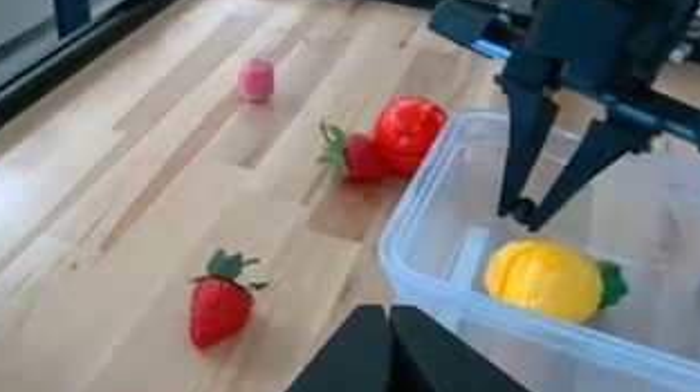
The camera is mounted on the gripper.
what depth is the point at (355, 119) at Depth: 55.9 centimeters.
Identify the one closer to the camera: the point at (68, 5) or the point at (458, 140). The point at (458, 140), by the look of it.
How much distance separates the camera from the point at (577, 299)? 37.3 centimeters, roughly.
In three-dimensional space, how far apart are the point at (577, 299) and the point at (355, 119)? Close to 24.4 centimeters.
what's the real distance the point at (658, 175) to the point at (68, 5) Close to 53.8 centimeters.
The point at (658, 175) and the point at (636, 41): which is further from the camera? That's the point at (658, 175).
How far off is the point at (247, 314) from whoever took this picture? It's 37.4 centimeters away.
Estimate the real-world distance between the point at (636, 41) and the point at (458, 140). They're about 11.3 centimeters apart.
